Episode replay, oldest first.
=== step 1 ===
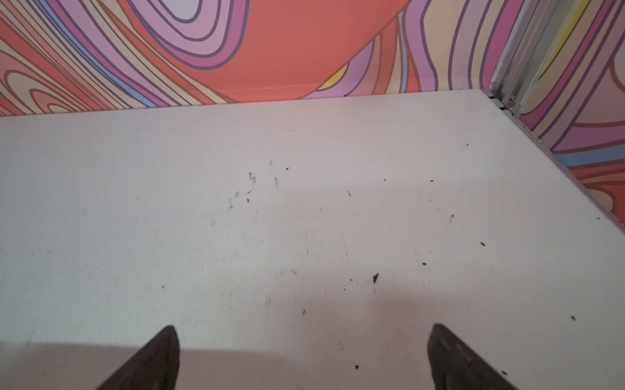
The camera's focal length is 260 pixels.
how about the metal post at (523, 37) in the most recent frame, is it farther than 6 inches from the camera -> yes
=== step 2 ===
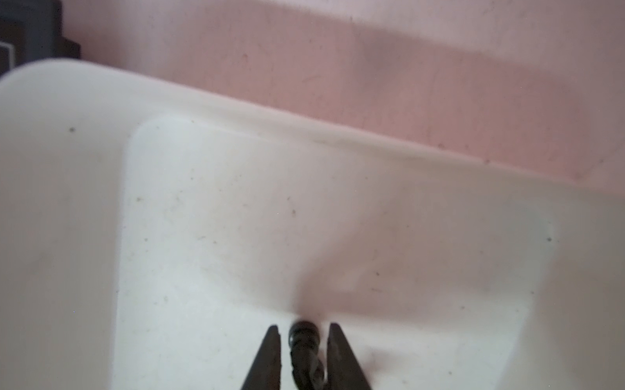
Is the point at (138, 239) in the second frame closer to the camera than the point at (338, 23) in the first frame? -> yes
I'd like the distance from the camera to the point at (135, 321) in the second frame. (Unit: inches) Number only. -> 4.3
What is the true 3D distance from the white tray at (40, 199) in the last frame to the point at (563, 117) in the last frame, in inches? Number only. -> 6.6
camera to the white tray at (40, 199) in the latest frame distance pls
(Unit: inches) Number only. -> 2.8
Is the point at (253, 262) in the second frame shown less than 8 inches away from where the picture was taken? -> yes
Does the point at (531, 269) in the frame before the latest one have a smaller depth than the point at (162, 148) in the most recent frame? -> no
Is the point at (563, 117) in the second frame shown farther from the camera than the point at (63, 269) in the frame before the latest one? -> no
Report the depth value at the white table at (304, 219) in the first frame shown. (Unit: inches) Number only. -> 9.2
